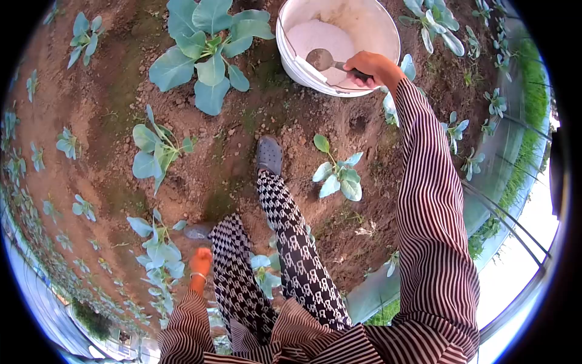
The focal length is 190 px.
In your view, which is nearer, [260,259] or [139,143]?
[139,143]

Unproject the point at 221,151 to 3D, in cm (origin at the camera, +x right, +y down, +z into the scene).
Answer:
(-25.0, -9.2, 75.3)

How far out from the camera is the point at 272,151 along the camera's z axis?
774 mm

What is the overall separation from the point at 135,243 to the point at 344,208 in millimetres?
1500

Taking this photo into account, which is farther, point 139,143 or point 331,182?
point 331,182

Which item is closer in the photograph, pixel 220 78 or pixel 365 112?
pixel 220 78

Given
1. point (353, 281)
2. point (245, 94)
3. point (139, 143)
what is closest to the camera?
point (139, 143)

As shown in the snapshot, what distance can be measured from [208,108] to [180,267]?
923 millimetres

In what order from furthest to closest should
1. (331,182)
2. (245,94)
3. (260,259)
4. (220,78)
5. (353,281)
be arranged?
(353,281) → (260,259) → (331,182) → (245,94) → (220,78)

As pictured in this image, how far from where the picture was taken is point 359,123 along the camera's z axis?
2.581ft

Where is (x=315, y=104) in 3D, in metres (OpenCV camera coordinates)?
(0.143, -0.282, 0.717)

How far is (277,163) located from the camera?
790 millimetres

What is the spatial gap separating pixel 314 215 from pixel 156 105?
36.36 inches

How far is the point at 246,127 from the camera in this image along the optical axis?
0.75m

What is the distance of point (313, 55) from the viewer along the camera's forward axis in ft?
1.50

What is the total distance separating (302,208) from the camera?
0.96m

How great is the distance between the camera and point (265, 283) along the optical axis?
3.305 ft

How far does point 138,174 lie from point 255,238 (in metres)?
0.68

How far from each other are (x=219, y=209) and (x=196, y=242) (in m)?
0.30

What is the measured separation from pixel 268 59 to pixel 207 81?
1.034ft

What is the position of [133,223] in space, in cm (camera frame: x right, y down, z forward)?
(-69.5, 23.7, 65.2)

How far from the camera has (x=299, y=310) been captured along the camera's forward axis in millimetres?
356

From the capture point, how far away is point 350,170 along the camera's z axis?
71.9cm
